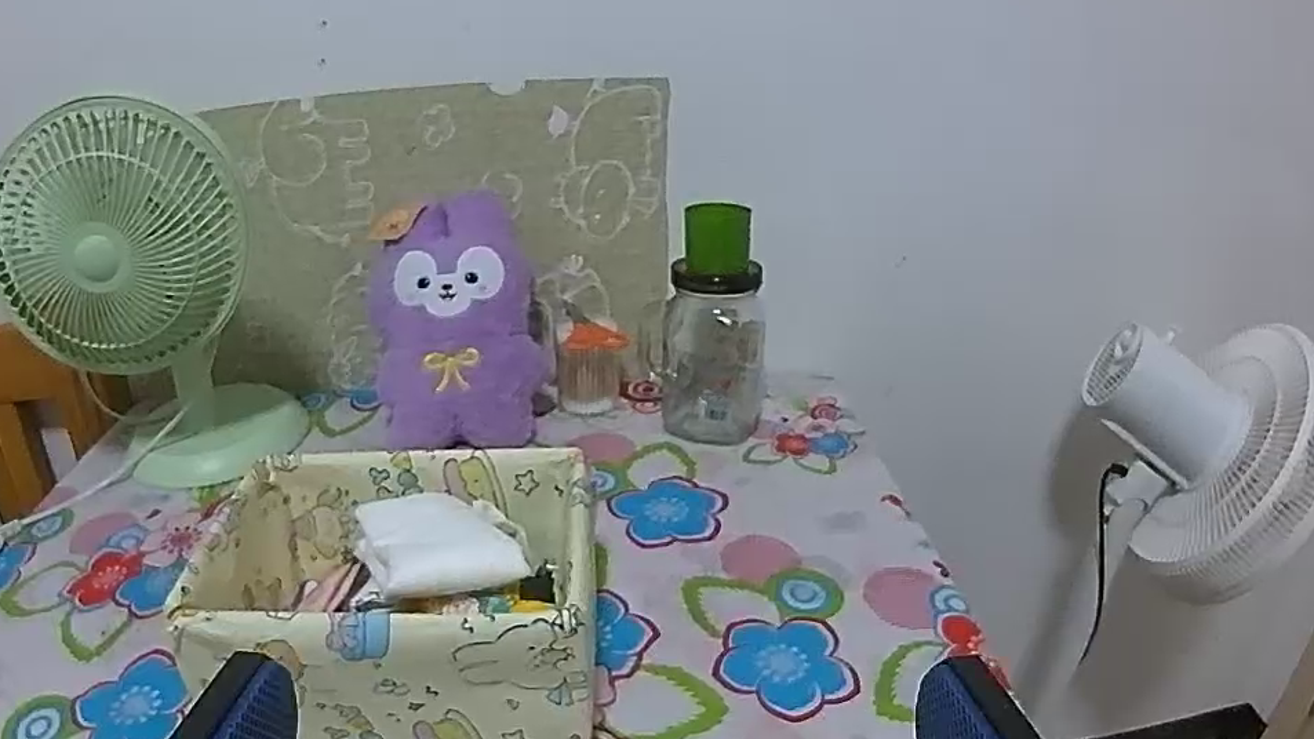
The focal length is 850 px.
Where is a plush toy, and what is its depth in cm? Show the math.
Pixel: (454, 280)
Edge pixels: (384, 342), (528, 311)
Apparent span = sqrt((528 - 384)**2 + (342 - 311)**2) = 147 px
Physical span ~ 12.1 cm
Distance from the camera = focal length * physical span / apparent span = 850 * 12.1 / 147 = 70.0 cm
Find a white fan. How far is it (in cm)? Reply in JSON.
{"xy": [1242, 436], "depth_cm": 62.6}
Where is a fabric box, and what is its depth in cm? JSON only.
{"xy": [484, 684], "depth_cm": 36.3}
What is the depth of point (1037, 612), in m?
0.969
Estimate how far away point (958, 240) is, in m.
0.761
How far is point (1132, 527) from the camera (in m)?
0.722
